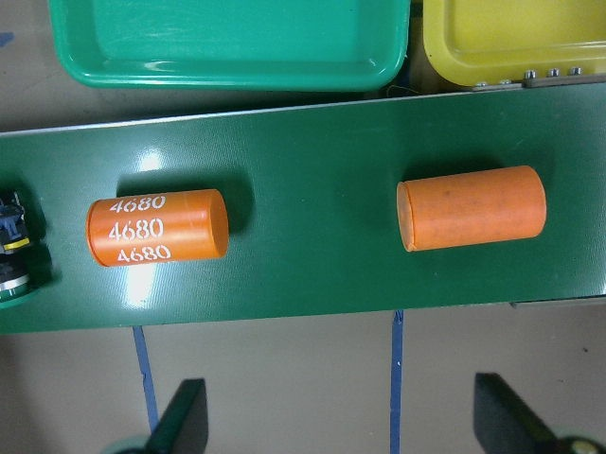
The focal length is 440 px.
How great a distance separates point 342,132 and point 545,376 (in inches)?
12.58

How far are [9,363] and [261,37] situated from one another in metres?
0.39

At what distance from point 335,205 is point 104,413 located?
337 mm

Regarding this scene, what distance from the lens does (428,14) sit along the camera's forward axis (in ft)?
0.98

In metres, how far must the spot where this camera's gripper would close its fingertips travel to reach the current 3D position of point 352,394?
0.29

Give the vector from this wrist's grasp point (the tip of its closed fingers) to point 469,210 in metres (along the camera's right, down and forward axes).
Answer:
(0.083, -0.068, 0.097)

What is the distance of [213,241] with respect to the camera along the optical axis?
268mm

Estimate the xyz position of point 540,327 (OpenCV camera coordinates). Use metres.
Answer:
(0.213, 0.095, 0.402)

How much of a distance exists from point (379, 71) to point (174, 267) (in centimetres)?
20.4

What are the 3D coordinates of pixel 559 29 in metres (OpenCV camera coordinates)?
(0.186, -0.145, 0.323)

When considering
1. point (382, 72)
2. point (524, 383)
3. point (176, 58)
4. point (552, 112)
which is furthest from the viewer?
point (524, 383)

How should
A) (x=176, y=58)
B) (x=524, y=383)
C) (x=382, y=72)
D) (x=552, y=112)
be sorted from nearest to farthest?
(x=552, y=112)
(x=382, y=72)
(x=176, y=58)
(x=524, y=383)

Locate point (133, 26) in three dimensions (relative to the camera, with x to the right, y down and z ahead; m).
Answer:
(-0.132, -0.150, 0.329)

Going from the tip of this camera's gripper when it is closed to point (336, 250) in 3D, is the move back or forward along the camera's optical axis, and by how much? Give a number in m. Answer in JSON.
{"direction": "forward", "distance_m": 0.150}

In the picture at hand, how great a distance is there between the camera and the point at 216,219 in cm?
27.3

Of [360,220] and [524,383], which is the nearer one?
[360,220]

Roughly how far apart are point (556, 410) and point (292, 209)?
34.5 cm

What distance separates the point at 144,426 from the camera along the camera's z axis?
44.7 cm

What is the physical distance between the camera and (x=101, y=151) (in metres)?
0.29

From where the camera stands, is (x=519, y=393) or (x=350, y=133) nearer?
(x=350, y=133)

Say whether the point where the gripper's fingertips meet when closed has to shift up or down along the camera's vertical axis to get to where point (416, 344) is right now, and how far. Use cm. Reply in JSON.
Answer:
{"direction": "down", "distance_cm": 5.3}

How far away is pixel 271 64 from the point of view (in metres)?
0.33

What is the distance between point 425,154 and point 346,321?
7.18 inches

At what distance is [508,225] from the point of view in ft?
0.84

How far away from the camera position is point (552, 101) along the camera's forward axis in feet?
0.91

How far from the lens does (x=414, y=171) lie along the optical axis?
29.3cm
